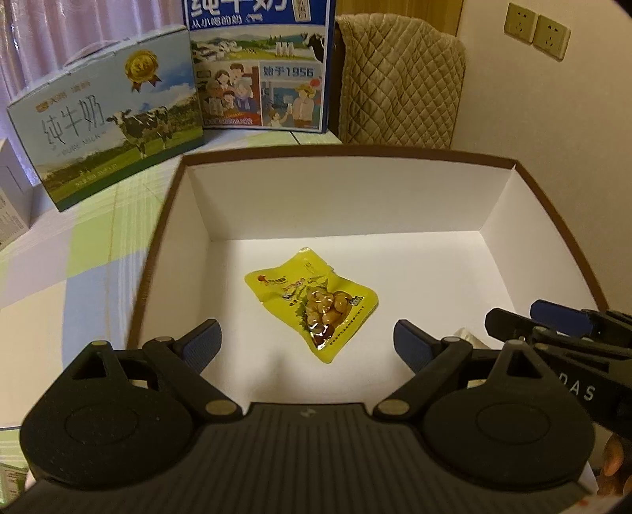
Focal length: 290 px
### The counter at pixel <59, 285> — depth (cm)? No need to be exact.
The counter at pixel <59, 285> sits about 27 cm away.

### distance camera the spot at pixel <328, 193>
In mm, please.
I'd say 276 mm.

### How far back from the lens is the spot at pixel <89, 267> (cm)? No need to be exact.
Roughly 29 cm from the viewpoint.

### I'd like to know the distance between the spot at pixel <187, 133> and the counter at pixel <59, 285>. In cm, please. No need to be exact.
I get 29 cm.

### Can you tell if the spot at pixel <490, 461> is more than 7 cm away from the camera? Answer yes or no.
no

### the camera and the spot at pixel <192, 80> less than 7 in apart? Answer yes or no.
no

